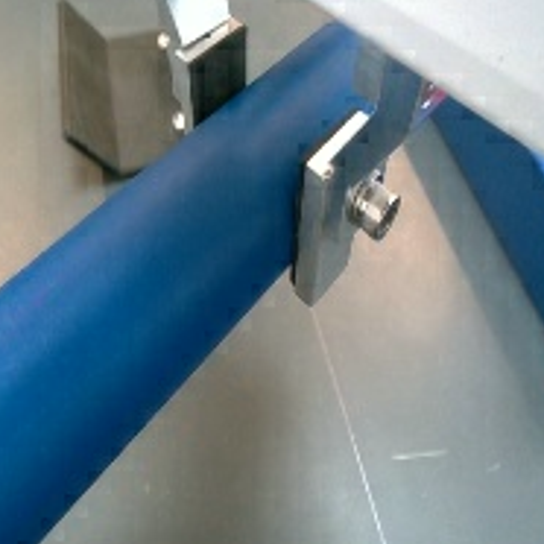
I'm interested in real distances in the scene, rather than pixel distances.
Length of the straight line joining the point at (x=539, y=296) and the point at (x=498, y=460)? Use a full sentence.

A straight line from the point at (x=539, y=296) to the point at (x=498, y=460) would be 3.3 inches long.

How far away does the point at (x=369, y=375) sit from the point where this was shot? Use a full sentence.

In camera coordinates, the point at (x=369, y=375) has a depth of 9.9 inches.

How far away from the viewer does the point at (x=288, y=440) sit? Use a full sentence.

The point at (x=288, y=440) sits 9.1 inches from the camera.

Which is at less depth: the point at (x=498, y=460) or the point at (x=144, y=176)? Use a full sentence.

Looking at the point at (x=498, y=460) and the point at (x=144, y=176), what sits nearer the lens is the point at (x=144, y=176).

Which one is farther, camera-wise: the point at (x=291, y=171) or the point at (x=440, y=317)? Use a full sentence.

In terms of distance to the camera, between the point at (x=291, y=171) and the point at (x=440, y=317) the larger belongs to the point at (x=440, y=317).

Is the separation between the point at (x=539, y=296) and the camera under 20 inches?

Yep.

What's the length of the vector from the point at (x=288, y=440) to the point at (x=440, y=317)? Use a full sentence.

The actual distance between the point at (x=288, y=440) and the point at (x=440, y=317) is close to 4.3 inches.

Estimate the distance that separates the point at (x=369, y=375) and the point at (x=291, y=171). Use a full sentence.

The point at (x=291, y=171) lies at a distance from the point at (x=369, y=375) of about 6.0 inches.

